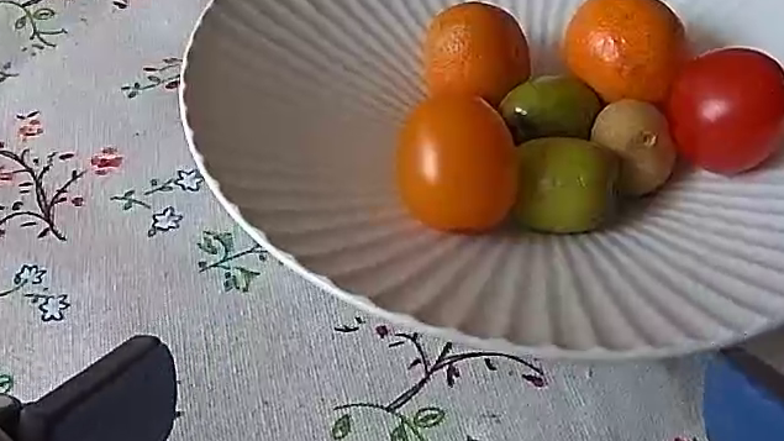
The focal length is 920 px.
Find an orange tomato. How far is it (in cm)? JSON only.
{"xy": [457, 152], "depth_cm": 23.8}
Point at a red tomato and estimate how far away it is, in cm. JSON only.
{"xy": [731, 96], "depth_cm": 25.3}
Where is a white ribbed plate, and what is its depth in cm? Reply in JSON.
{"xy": [299, 80], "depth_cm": 27.9}
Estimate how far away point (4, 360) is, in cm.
22.0
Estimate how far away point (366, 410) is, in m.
0.225
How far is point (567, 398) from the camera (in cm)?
23.1
